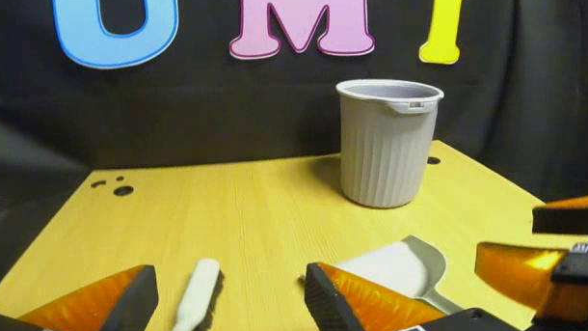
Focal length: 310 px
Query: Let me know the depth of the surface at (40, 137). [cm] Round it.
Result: The depth is 65 centimetres.
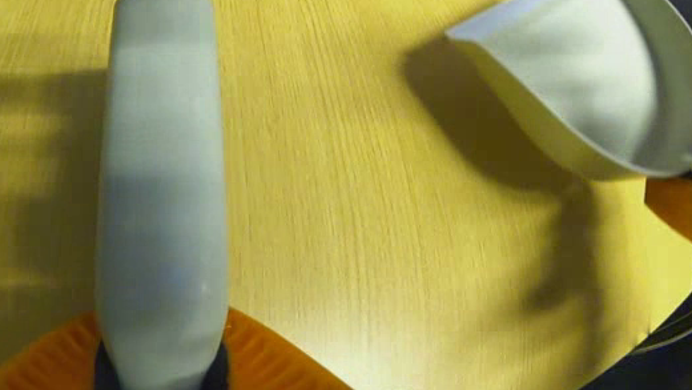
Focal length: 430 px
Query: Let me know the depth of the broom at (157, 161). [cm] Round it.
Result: The depth is 11 centimetres.
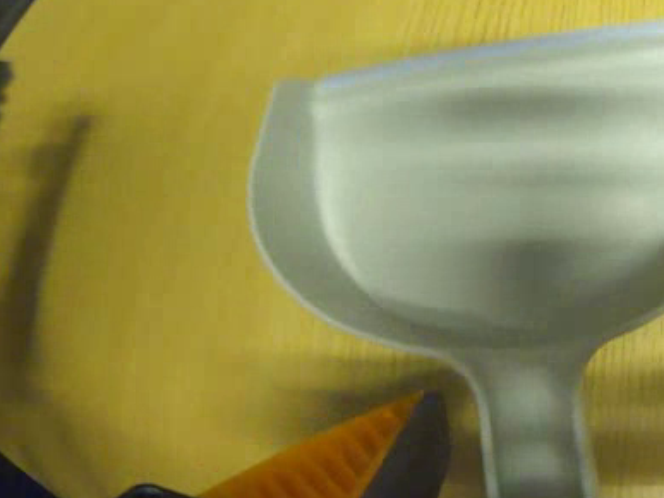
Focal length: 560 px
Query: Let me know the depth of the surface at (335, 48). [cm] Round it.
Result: The depth is 28 centimetres.
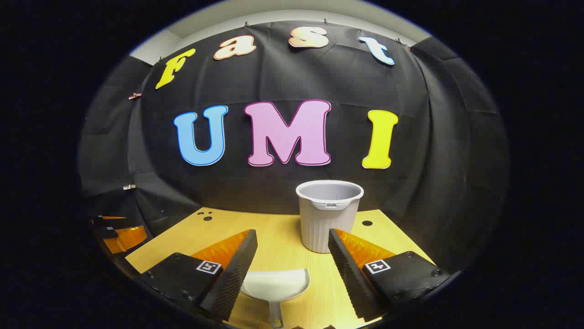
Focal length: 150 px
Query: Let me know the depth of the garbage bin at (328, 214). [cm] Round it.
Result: The depth is 39 centimetres.
